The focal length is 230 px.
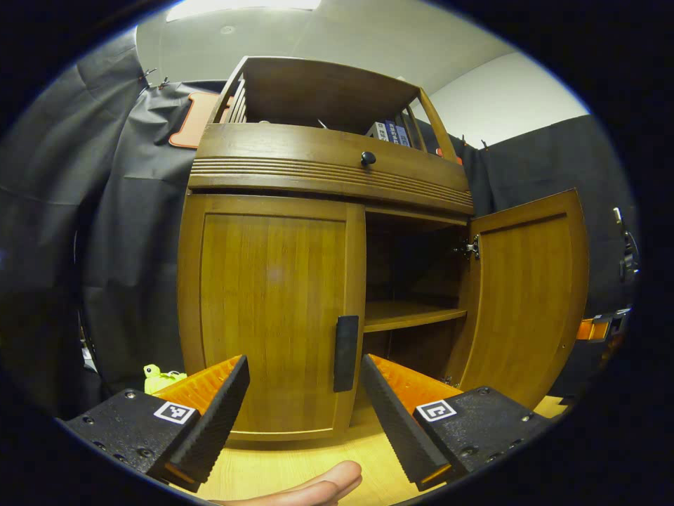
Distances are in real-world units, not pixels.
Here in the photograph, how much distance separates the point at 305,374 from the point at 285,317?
0.11m

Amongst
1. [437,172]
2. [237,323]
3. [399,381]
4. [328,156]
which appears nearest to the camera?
[399,381]

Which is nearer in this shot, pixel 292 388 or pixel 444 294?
pixel 292 388

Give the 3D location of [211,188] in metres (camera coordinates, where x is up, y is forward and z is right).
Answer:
(0.103, 0.261, -0.168)

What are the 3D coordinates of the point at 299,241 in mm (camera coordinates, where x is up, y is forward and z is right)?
(18, 294, -49)

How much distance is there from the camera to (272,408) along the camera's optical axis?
257 mm

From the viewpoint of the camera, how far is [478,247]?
1.295 feet

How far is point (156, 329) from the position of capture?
479 mm

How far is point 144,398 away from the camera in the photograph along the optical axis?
49 millimetres

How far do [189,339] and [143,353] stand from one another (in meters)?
0.49

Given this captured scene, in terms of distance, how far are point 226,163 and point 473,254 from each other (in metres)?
0.49

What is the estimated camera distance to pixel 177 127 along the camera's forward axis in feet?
1.67

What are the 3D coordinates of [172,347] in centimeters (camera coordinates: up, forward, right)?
(-33.8, 50.0, -49.9)

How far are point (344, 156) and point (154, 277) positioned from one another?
0.62 metres

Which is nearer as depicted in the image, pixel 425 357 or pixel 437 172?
pixel 437 172

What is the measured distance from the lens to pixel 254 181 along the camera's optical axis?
10.89 inches

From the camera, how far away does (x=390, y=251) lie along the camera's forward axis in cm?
71.0

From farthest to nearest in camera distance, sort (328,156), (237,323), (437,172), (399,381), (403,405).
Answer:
(437,172), (328,156), (237,323), (399,381), (403,405)

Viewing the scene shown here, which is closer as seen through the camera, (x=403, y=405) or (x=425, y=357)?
(x=403, y=405)

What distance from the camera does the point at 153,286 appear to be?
48.7cm

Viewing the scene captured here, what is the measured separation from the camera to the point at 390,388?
99 millimetres

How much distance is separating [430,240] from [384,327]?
0.33 meters

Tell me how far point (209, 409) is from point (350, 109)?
2.793 ft
